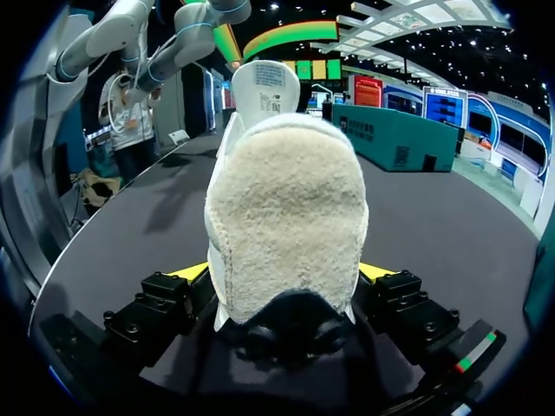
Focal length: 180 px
Estimate the camera's range to the spot at (169, 159). Use a full sentence.
Along the camera's viewing axis, the spot at (169, 159) is 507 mm out.
What's the z-distance of the spot at (195, 70) from the camera? Use a full sentence.
The range from the camera to the spot at (195, 70) is 4061 mm.
Estimate depth: the spot at (251, 65). Use a full sentence.
The distance between the lens and the spot at (251, 65) is 128 mm.
So how far away from us is the spot at (178, 117) in this picture? Use a full sentence.
The camera sees the spot at (178, 117) at a depth of 4030 mm.
The spot at (438, 230) — depth? Tell me briefly.
The depth of the spot at (438, 230) is 176 mm.
Estimate the distance from the camera to the spot at (417, 78). Tell me briefly.
The spot at (417, 78) is at a depth of 5068 mm.
